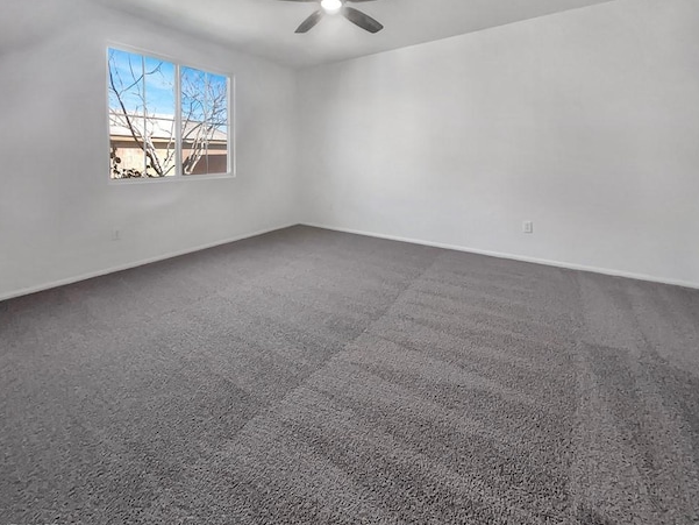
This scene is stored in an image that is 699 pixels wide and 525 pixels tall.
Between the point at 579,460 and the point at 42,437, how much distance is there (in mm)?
2131

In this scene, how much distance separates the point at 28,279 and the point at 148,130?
187 cm

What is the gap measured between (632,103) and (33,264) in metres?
5.48

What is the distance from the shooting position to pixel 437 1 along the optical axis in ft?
11.1

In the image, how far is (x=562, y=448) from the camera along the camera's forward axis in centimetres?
146

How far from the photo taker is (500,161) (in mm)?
4231

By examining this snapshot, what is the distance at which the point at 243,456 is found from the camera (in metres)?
1.45

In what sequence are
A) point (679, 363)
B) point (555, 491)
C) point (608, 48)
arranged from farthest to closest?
point (608, 48), point (679, 363), point (555, 491)

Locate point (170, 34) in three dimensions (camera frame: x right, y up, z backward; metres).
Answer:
(-1.90, 2.42, -4.08)

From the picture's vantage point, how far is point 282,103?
5.71m

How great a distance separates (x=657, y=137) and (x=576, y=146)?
644 mm

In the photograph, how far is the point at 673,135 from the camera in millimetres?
3280

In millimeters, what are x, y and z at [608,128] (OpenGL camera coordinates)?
(2485, 1279, -3555)

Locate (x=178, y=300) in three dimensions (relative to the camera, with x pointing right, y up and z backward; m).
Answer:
(-1.38, -0.31, -3.06)

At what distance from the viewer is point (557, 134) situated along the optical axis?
3.84 meters

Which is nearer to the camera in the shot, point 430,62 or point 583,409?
point 583,409

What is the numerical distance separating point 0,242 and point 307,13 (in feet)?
10.8

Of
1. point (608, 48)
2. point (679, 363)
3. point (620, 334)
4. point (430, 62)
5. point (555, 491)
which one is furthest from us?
point (430, 62)

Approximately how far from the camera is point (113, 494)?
50.2 inches

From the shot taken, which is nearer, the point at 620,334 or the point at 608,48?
the point at 620,334

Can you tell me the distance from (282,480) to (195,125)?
14.5 ft

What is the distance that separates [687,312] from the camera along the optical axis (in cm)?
278

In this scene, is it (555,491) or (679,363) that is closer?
(555,491)
